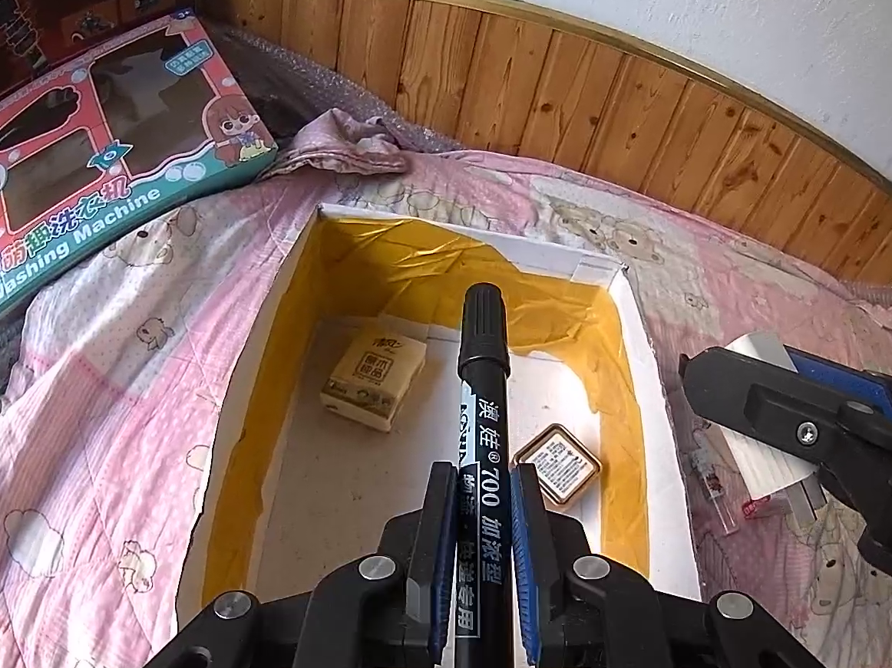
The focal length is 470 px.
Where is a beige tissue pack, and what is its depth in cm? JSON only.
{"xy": [374, 377], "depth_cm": 33.3}
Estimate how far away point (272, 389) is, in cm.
27.3
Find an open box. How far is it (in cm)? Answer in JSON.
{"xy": [644, 371], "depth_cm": 27.2}
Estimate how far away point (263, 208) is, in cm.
44.4
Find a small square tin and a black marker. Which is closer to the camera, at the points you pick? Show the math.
Small square tin: at (556, 462), depth ≈ 29.3 cm
Black marker: at (480, 448), depth ≈ 12.4 cm
Depths: 12.4 < 29.3
Answer: black marker
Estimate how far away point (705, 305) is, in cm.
52.8
